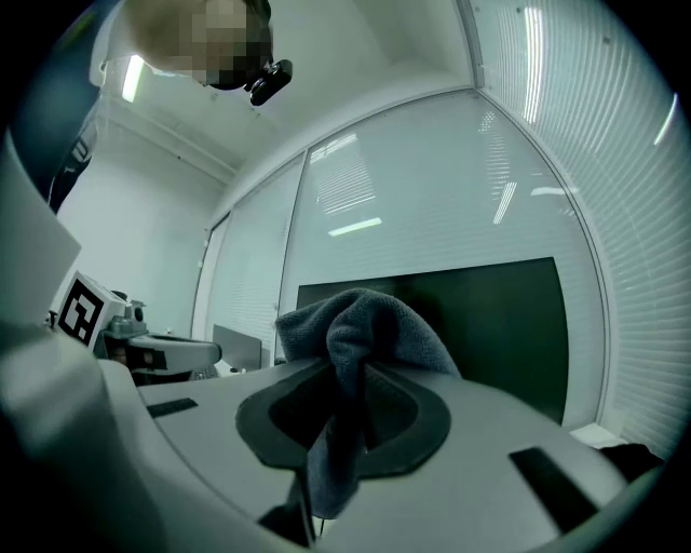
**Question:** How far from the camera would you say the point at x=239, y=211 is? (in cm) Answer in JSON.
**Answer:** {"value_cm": 161.1}

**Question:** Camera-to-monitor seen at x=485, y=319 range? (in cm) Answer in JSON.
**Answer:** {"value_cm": 23.0}

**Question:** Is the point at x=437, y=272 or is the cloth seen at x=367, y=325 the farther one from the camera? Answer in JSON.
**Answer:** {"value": "point at x=437, y=272"}

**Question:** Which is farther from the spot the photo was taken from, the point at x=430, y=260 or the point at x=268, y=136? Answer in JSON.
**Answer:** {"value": "point at x=268, y=136"}

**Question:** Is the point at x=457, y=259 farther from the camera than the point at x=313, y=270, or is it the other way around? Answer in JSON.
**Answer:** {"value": "point at x=313, y=270"}

